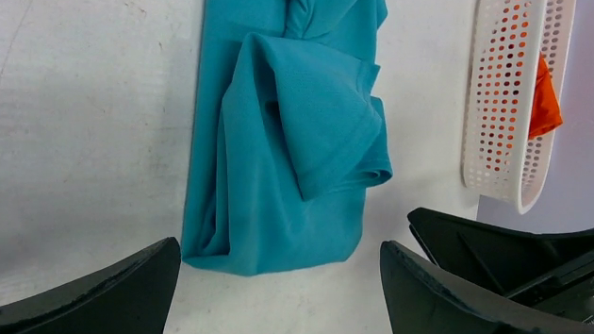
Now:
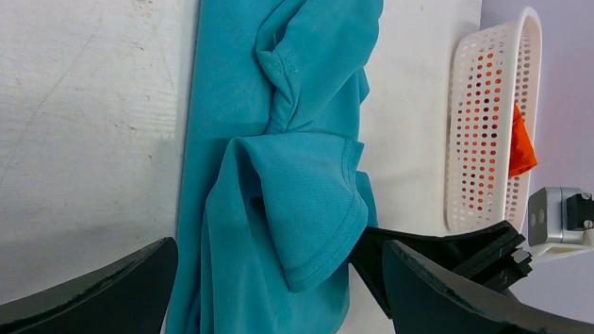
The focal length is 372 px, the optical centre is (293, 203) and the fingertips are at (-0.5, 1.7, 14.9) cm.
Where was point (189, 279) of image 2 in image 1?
[204, 181]
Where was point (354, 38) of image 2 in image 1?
out of view
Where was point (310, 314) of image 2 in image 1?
[322, 230]
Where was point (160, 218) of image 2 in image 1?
[172, 108]
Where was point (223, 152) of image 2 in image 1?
[239, 49]
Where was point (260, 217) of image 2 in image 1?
[275, 121]
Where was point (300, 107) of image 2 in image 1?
[315, 16]
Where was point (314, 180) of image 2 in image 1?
[329, 85]
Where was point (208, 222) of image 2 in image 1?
[224, 119]
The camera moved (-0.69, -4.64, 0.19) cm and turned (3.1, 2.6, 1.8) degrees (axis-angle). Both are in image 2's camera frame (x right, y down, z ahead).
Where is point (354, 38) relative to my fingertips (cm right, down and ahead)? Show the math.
Match in image 1: out of view, so can't triangulate
Estimated depth ≈ 25.4 cm
Right of the camera = (x - centre x) * depth / focal length = (354 - 293) * 25.4 / 372 = 4.2 cm
Down from the camera = (y - centre y) * depth / focal length = (38 - 203) * 25.4 / 372 = -11.3 cm
From the fingertips = (right, down, depth) - fingertips = (4.2, -11.3, 25.4) - (-0.5, 1.7, 14.9) = (4.7, -13.0, 10.5) cm
Between the fingers? no
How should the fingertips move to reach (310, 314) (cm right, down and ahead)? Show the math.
Match in image 1: (322, 230)
Lens distortion: small
With the camera's turn undone = (322, 230) rotated by (-3.1, -2.6, -1.8) degrees = (306, 250)
Parallax in y = 250 - 314 = -64 px
Pixels from centre = 250 - 203 = 47 px
Depth = (focal length * move down - pixels from centre * move ahead) / parallax = (372 * (-4.64) - 47 * 0.19) / (-64) = (-1726.08 - 8.93) / (-64) = -1735.01 / (-64) = 27.1 cm
Right of the camera = (x - centre x) * depth / focal length = (310 - 293) * 27.1 / 372 = 1.2 cm
Down from the camera = (y - centre y) * depth / focal length = (314 - 203) * 27.1 / 372 = 8.1 cm
From the fingertips = (right, down, depth) - fingertips = (1.2, 8.1, 27.1) - (-0.5, 1.7, 14.9) = (1.7, 6.4, 12.2) cm
Between the fingers? no
